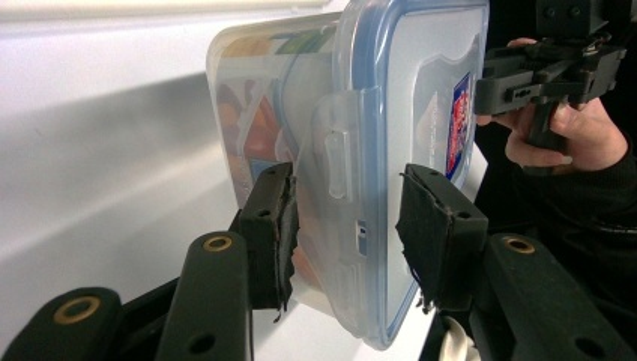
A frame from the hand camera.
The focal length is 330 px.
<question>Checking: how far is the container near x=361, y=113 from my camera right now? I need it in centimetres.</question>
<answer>8.6</answer>
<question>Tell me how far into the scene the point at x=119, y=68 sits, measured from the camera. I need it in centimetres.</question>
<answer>17.3</answer>
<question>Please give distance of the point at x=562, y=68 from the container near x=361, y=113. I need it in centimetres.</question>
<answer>21.7</answer>
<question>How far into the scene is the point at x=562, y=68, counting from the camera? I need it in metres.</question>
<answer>0.223</answer>
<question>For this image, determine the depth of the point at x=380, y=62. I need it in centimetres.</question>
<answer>8.5</answer>
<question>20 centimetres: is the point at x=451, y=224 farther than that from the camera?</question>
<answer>No.</answer>
